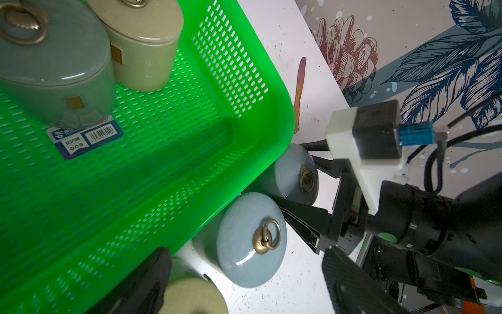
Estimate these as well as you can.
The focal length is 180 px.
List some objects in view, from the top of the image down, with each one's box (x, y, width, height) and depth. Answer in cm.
green plastic basket: [0, 0, 294, 313], 16.5 cm
cream ceramic jar: [87, 0, 97, 92], 15.4 cm
orange knife: [294, 57, 12, 76], 44.3 cm

